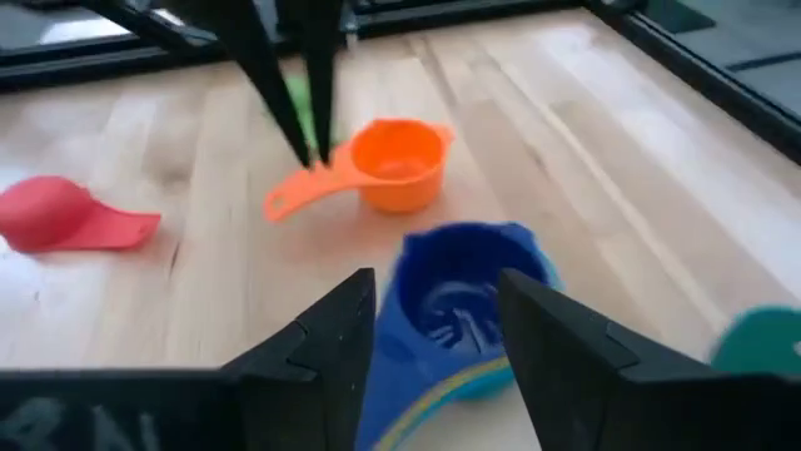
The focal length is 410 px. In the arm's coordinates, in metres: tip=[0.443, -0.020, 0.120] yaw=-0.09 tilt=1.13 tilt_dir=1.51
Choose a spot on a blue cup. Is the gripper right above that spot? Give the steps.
Blue cup: pixel (441, 363)
Going straight down, the gripper lands at: (436, 401)
Error right in the image ~ 0.003 m
Error up in the image ~ 0.014 m
Image right, in the arm's axes = (cos(yaw), sin(yaw)) = (cos(-0.09), sin(-0.09)) = (0.996, -0.090)
Image up, in the arm's axes = (-sin(yaw), cos(yaw)) = (0.090, 0.996)
Move = error right * image right + error up * image up = 0.003 * (0.996, -0.090) + 0.014 * (0.090, 0.996) = (0.004, 0.014) m
Target = tip + move = (0.443, -0.020) + (0.004, 0.014) = (0.447, -0.006) m
Distance to move = sqrt(0.004**2 + 0.014**2) = 0.015 m
Lined up (within 0.02 m)? 0.015 < 0.02, so yes
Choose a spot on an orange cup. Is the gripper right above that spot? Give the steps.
Orange cup: pixel (388, 163)
Going straight down, the gripper lands at: (436, 401)
Error right in the image ~ -0.027 m
Error up in the image ~ 0.196 m
Image right, in the arm's axes = (cos(yaw), sin(yaw)) = (cos(-0.09), sin(-0.09)) = (0.996, -0.090)
Image up, in the arm's axes = (-sin(yaw), cos(yaw)) = (0.090, 0.996)
Move = error right * image right + error up * image up = -0.027 * (0.996, -0.090) + 0.196 * (0.090, 0.996) = (-0.009, 0.198) m
Target = tip + move = (0.443, -0.020) + (-0.009, 0.198) = (0.434, 0.178) m
Distance to move = sqrt((-0.009)**2 + 0.198**2) = 0.198 m
Lined up (within 0.02 m)? 0.198 >= 0.02, so no
